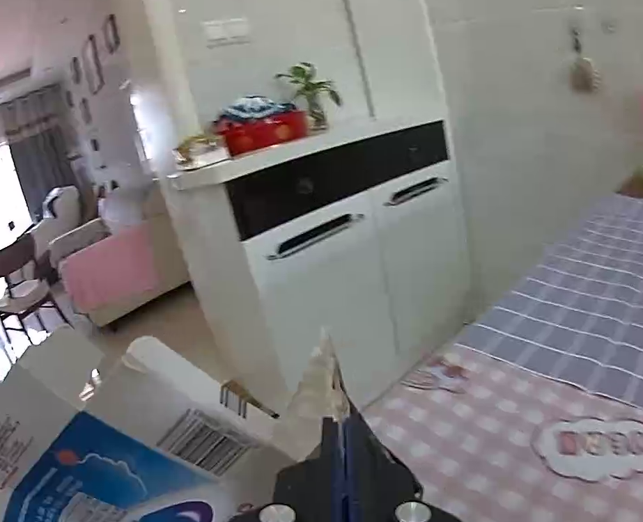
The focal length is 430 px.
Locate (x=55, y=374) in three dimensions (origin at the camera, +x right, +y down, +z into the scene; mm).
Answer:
(-83, 32, 111)

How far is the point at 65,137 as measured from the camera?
4.855 meters

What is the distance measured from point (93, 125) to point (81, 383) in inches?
182.10

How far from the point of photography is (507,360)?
334 mm

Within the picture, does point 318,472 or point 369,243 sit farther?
point 369,243

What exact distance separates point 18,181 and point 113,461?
5997 mm

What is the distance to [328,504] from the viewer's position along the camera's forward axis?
0.259 ft

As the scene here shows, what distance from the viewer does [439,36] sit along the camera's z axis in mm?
1341

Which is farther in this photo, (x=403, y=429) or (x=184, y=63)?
(x=184, y=63)

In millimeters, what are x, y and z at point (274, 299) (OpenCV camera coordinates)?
(-118, 97, 1085)

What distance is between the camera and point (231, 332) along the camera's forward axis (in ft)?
4.469

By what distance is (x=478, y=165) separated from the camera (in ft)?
4.732

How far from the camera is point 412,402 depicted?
310 mm

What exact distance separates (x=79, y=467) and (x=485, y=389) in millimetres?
285

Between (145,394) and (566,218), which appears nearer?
(145,394)

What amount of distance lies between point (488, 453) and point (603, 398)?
106 millimetres

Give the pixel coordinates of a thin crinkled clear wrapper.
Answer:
(320, 392)

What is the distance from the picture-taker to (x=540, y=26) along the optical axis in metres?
1.055
